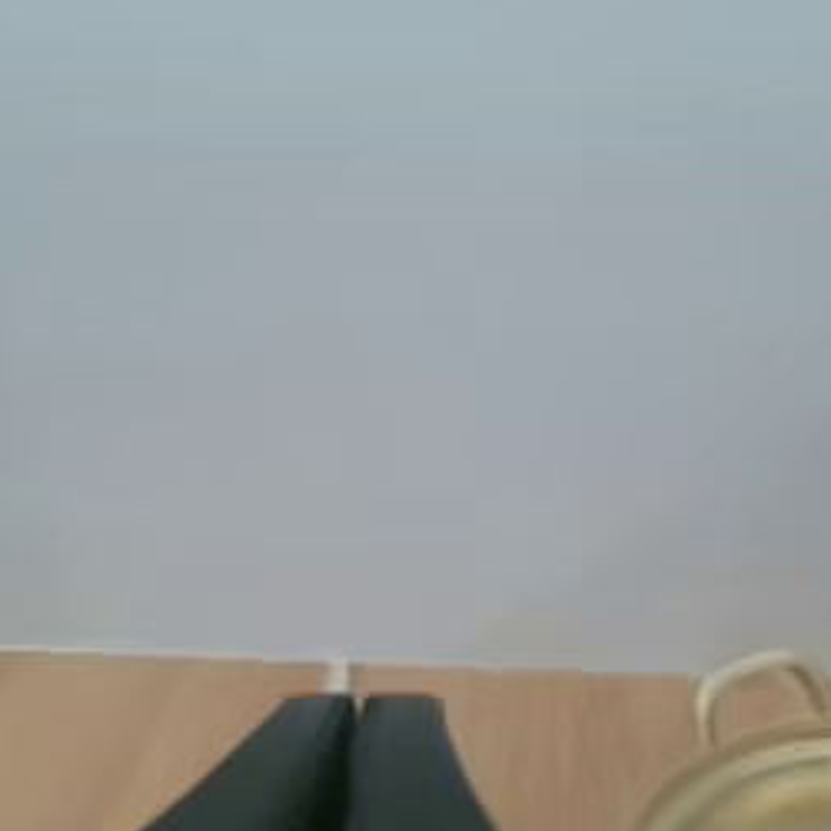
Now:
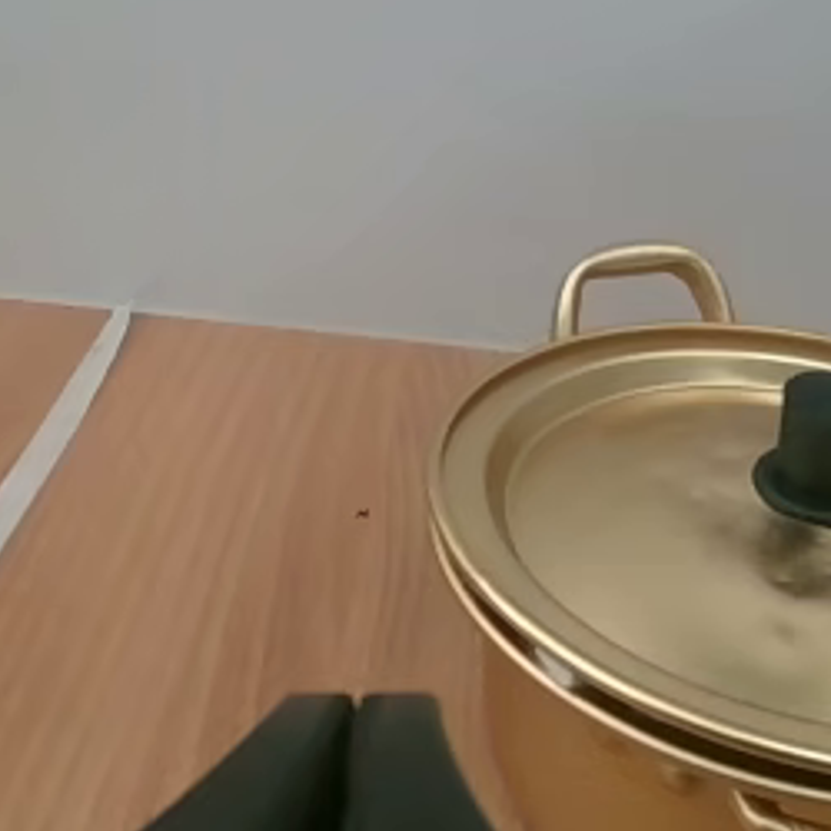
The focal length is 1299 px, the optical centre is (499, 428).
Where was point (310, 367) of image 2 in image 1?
[497, 708]
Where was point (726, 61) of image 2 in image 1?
[817, 448]
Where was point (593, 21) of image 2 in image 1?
[703, 429]
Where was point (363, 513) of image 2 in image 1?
out of view
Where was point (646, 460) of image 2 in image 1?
out of view
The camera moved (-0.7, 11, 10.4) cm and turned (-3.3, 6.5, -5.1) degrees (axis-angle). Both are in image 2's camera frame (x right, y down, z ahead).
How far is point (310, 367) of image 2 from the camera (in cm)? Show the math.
Same point in image 1: (497, 708)
Lens distortion: small
Corrected for the turn = (497, 708) rotated by (3.3, -6.5, 5.1) degrees = (328, 625)
Parallax in y = 625 - 367 = 258 px
Pixels from centre = 625 - 428 = 197 px
Depth = (focal length * move down - pixels from centre * move ahead) / parallax = (1299 * 11 - 197 * 10.4) / 258 = (14289 - 2048.8) / 258 = 12240.2 / 258 = 47.4 cm
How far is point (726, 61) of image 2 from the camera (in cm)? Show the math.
Same point in image 1: (817, 448)
Lens distortion: small
Corrected for the turn = (817, 448) rotated by (3.3, -6.5, 5.1) degrees = (665, 395)
Parallax in y = 395 - 61 = 334 px
Pixels from centre = 395 - 428 = -33 px
Depth = (focal length * move down - pixels from centre * move ahead) / parallax = (1299 * 11 - (-33) * 10.4) / 334 = (14289 - (-343.2)) / 334 = 14632.2 / 334 = 43.8 cm
